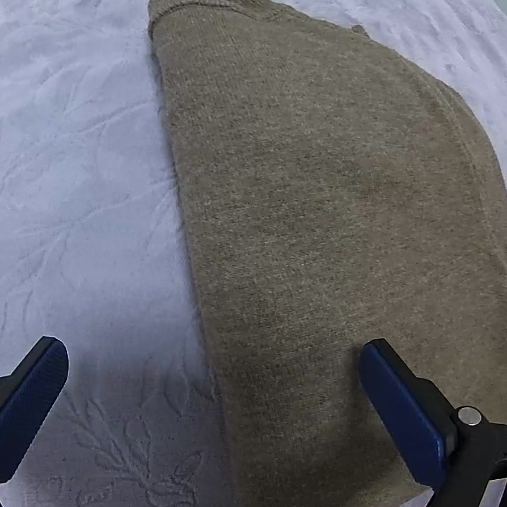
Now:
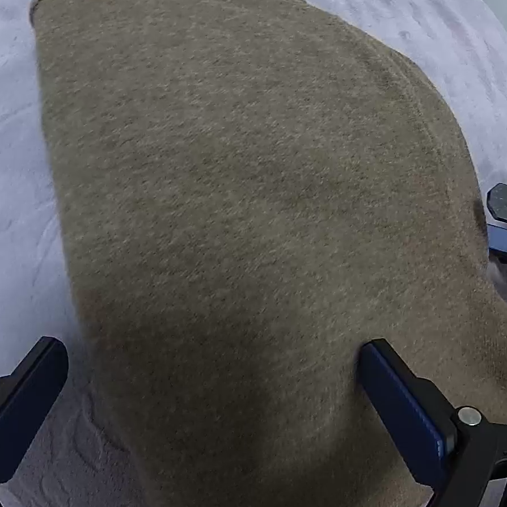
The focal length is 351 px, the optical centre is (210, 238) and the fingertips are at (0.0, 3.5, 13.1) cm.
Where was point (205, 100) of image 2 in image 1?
[305, 111]
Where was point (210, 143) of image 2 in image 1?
[309, 143]
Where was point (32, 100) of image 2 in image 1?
[147, 98]
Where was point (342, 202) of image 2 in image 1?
[400, 198]
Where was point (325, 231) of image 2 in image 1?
[388, 218]
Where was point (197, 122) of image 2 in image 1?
[300, 127]
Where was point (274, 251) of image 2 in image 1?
[352, 227]
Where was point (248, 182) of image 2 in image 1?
[335, 174]
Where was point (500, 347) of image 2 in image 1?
out of view
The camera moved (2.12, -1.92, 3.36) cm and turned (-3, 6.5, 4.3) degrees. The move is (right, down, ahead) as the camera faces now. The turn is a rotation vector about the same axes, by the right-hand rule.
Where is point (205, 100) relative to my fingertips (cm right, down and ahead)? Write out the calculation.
In image 1: (305, 111)
Lens distortion: too large to triangulate
Depth by eye: about 11.9 cm
Right of the camera: about -0.2 cm
Down from the camera: about -5.0 cm
Offset = (right, down, depth) - fingertips = (-0.2, -5.0, 11.9) - (0.0, 3.5, 13.1) = (-0.2, -8.5, -1.2) cm
Is that point where the fingertips would close? no
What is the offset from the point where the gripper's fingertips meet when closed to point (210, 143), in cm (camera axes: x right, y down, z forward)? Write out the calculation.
In image 1: (309, 143)
Lens distortion: too large to triangulate
Depth by eye: about 11.6 cm
Right of the camera = (x - centre x) * depth / focal length = (210 - 210) * 11.6 / 351 = 0.0 cm
Down from the camera = (y - centre y) * depth / focal length = (143 - 238) * 11.6 / 351 = -3.1 cm
Offset = (right, down, depth) - fingertips = (0.0, -3.1, 11.6) - (0.0, 3.5, 13.1) = (0.0, -6.6, -1.5) cm
Is that point where the fingertips would close? no
